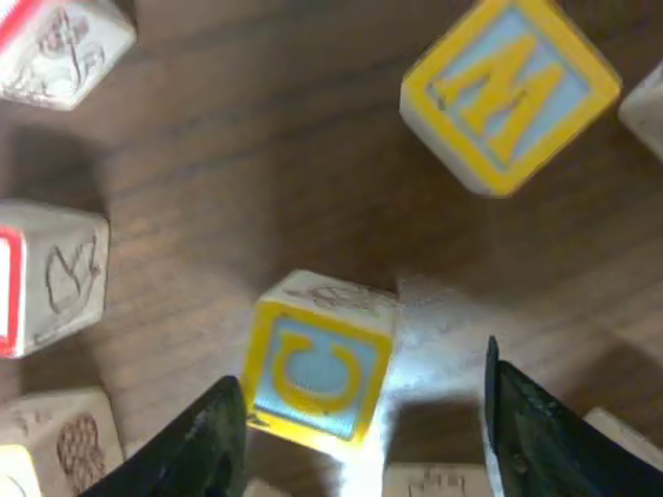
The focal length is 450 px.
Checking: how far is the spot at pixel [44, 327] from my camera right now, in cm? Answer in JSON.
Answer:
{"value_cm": 11.3}
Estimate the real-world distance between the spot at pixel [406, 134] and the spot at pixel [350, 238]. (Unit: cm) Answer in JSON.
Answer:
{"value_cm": 3.1}
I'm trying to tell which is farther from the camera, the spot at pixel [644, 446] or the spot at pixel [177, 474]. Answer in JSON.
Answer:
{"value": "spot at pixel [644, 446]"}
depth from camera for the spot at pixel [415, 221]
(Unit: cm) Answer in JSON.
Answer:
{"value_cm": 11.7}
